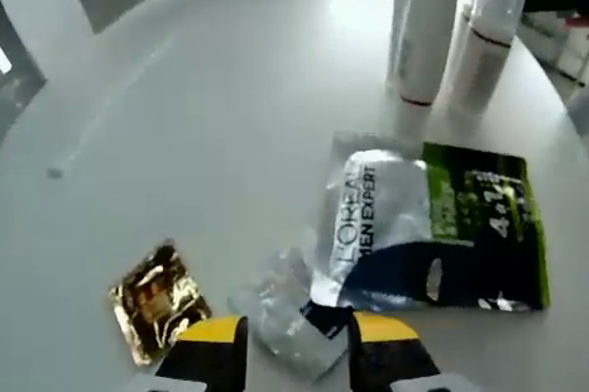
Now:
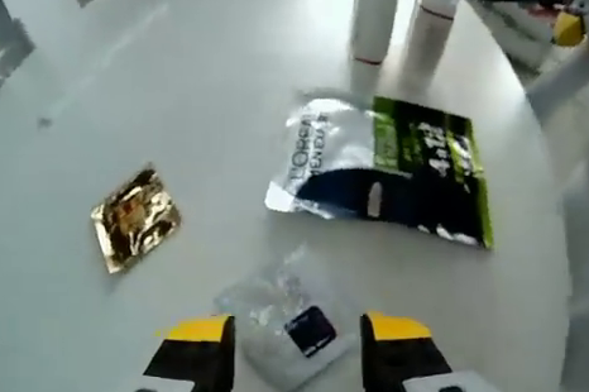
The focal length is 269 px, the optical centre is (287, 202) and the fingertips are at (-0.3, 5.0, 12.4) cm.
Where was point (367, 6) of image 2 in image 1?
[415, 35]
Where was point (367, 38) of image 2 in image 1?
[416, 74]
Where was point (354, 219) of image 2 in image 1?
[411, 308]
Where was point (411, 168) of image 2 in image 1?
[472, 234]
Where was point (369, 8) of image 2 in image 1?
[418, 37]
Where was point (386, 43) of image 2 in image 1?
[438, 80]
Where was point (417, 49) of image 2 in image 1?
[467, 81]
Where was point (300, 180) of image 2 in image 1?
[348, 262]
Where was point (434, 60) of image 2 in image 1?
[487, 93]
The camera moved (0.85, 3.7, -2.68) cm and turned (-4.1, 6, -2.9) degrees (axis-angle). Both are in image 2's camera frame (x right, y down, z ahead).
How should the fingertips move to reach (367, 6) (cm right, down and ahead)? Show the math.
In image 1: (415, 35)
Lens distortion: too large to triangulate
Depth by eye ≈ 14.0 cm
Right of the camera ≈ 5.4 cm
Down from the camera ≈ -13.2 cm
From the fingertips = (right, down, depth) − fingertips = (5.4, -13.2, 14.0) − (-0.3, 5.0, 12.4) = (5.7, -18.2, 1.6) cm
Between the fingers? no
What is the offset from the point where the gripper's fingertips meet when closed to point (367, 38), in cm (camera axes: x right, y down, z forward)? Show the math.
In image 1: (416, 74)
Lens distortion: too large to triangulate
Depth by eye ≈ 16.2 cm
Right of the camera ≈ 5.8 cm
Down from the camera ≈ -11.8 cm
From the fingertips = (right, down, depth) − fingertips = (5.8, -11.8, 16.2) − (-0.3, 5.0, 12.4) = (6.1, -16.8, 3.8) cm
Between the fingers? no
